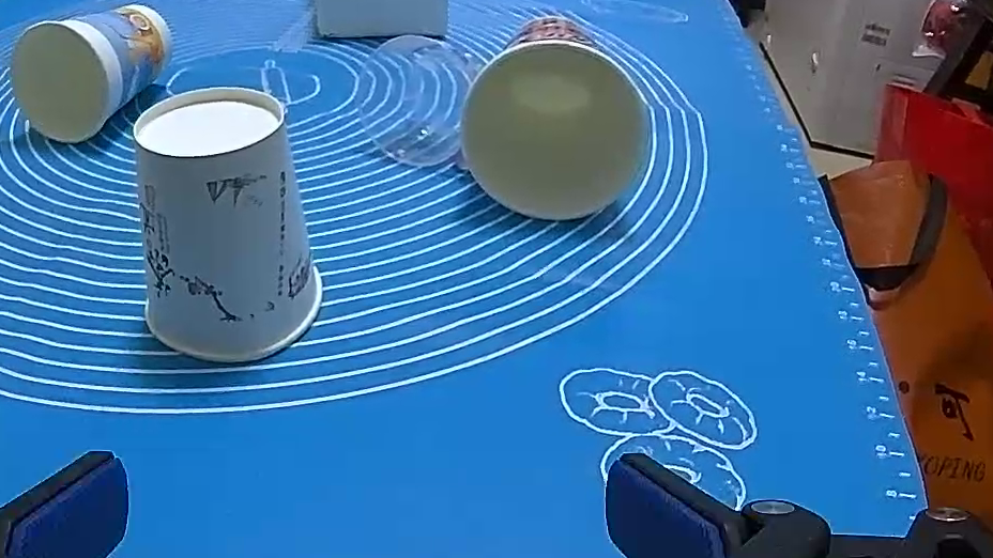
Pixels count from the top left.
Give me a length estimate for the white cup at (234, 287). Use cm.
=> around 9.4 cm
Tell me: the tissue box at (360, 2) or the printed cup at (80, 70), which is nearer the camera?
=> the printed cup
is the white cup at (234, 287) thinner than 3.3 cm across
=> no
